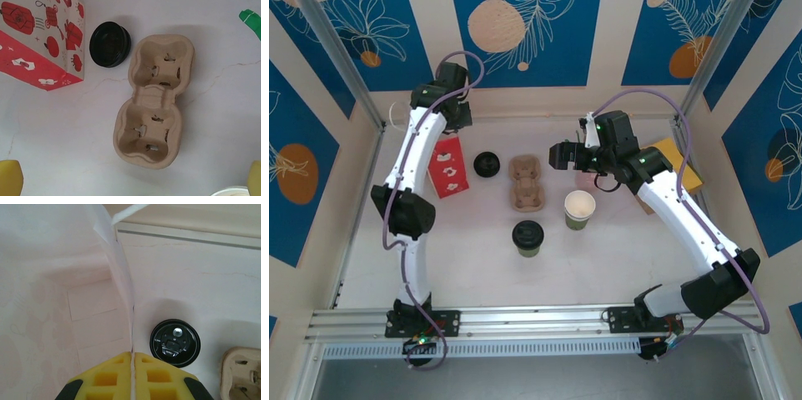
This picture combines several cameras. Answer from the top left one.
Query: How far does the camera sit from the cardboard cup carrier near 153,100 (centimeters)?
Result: In this image, the depth of the cardboard cup carrier near 153,100 is roughly 35.6 centimeters.
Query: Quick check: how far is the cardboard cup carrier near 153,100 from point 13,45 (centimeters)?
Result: From the cardboard cup carrier near 153,100 to point 13,45 it is 23.6 centimeters.
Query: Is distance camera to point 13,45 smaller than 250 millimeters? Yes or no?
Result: no
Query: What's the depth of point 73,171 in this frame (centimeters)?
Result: Along the camera's viewing axis, point 73,171 is 45.1 centimeters out.
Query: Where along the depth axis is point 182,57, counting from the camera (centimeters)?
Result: The distance from the camera to point 182,57 is 39.1 centimeters.
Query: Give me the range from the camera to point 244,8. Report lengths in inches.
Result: Measured from the camera, point 244,8 is 15.2 inches away.
